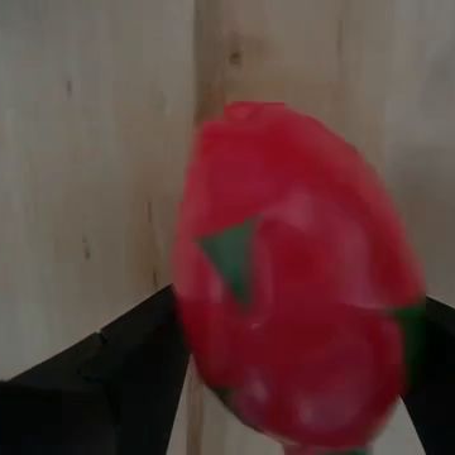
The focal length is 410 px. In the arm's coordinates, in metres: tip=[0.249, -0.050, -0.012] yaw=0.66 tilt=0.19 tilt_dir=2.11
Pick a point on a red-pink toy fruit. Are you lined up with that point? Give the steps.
Red-pink toy fruit: at (291, 273)
Going straight down, the gripper lands at: (284, 302)
Offset right in the image ~ -0.003 m
Offset up in the image ~ 0.019 m
Image right, in the arm's axes = (cos(yaw), sin(yaw)) = (cos(0.66), sin(0.66)) = (0.790, 0.613)
Image up, in the arm's axes = (-sin(yaw), cos(yaw)) = (-0.613, 0.790)
Move = offset right * image right + offset up * image up = -0.003 * (0.790, 0.613) + 0.019 * (-0.613, 0.790) = (-0.014, 0.013) m
New position = tip + move = (0.249, -0.050) + (-0.014, 0.013) = (0.235, -0.037) m
Length of the move = sqrt((-0.014)**2 + 0.013**2) = 0.019 m
Lined up (within 0.02 m)? 0.019 < 0.02, so yes
